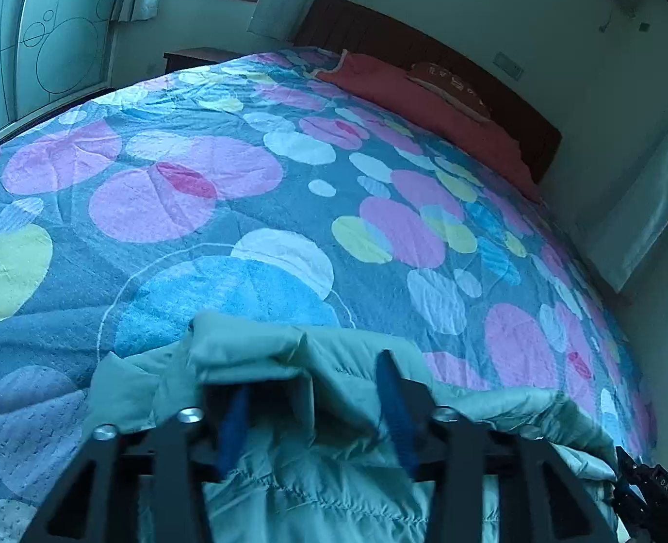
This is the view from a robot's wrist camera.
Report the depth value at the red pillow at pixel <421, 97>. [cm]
92.3 centimetres
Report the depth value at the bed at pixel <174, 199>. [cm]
23.3 centimetres
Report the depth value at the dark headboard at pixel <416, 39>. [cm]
106.2 centimetres
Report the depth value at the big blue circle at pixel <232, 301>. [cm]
18.8 centimetres
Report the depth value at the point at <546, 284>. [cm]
46.0 centimetres
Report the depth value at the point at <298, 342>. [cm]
10.8 centimetres
